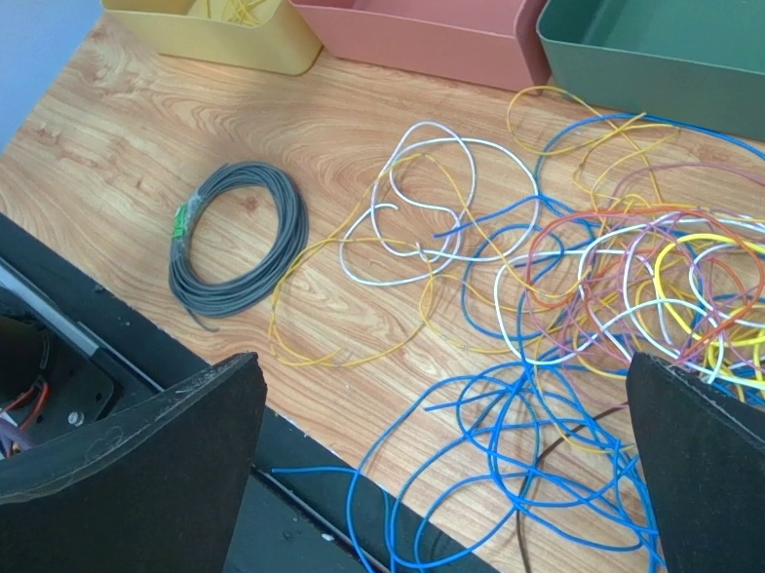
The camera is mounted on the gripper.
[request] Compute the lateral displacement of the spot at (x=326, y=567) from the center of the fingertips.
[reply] 67 millimeters left.
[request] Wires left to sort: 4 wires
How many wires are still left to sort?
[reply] 4 wires
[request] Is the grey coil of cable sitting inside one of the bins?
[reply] No, the grey coil is lying on the wood-patterned surface.
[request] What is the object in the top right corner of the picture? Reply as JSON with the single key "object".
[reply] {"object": "green bin"}
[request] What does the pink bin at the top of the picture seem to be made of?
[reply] Plastic
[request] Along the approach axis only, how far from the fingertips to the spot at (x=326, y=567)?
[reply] 28 millimeters.
